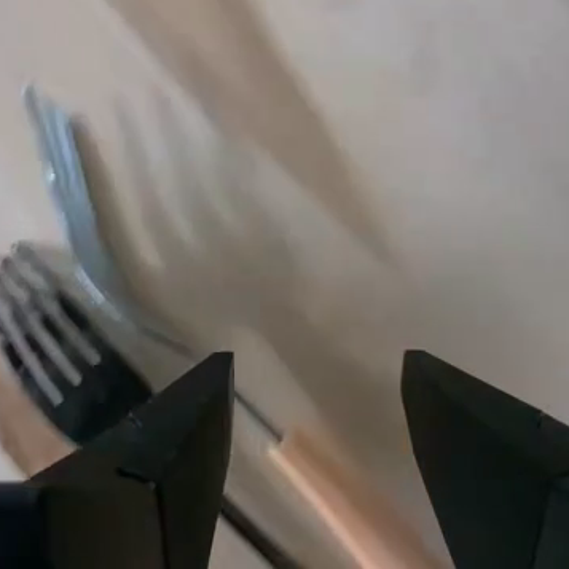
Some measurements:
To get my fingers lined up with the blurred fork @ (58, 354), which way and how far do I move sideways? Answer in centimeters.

6.5 centimeters to the left

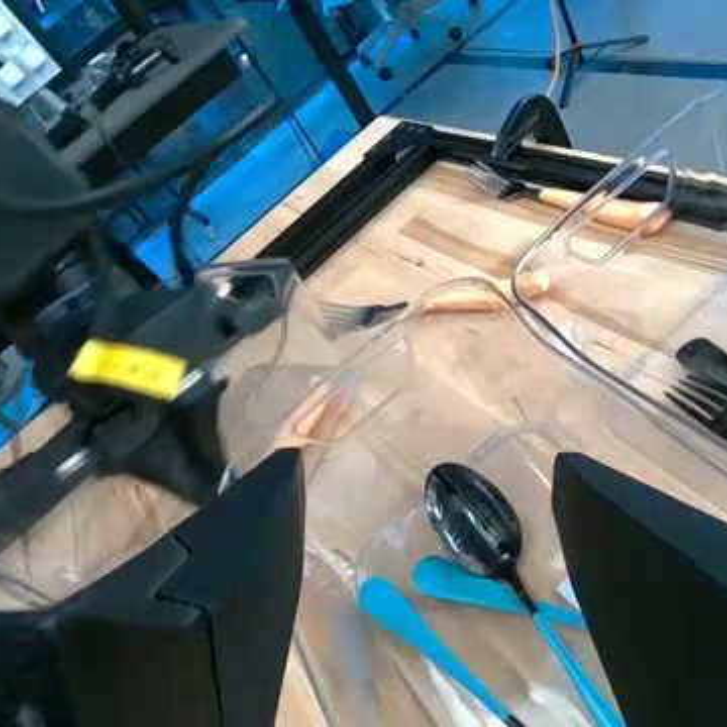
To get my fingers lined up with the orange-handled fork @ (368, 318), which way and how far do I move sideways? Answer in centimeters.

2.5 centimeters to the left

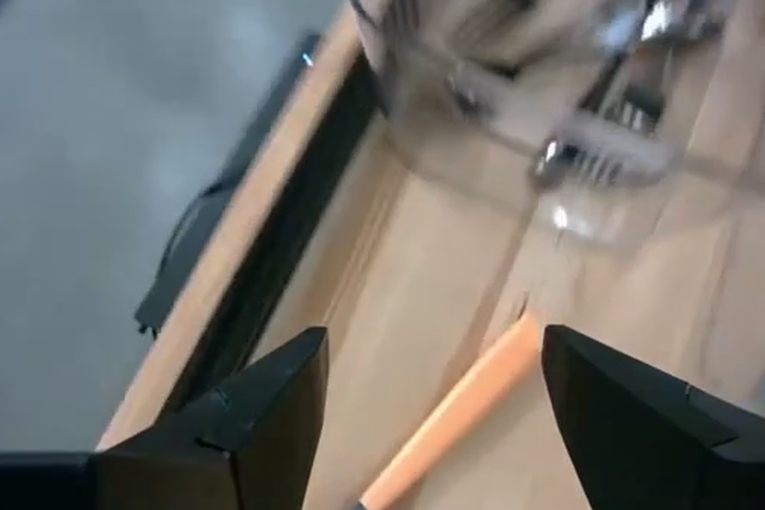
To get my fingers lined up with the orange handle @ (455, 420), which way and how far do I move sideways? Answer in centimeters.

1.7 centimeters to the right

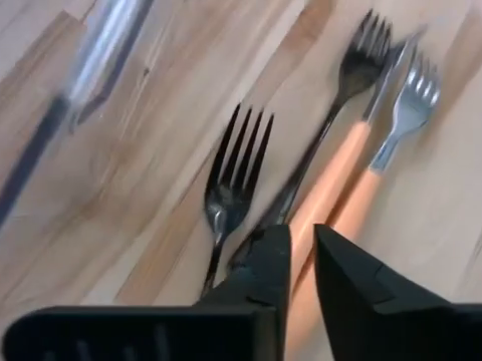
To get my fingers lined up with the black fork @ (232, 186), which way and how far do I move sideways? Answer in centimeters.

3.2 centimeters to the left

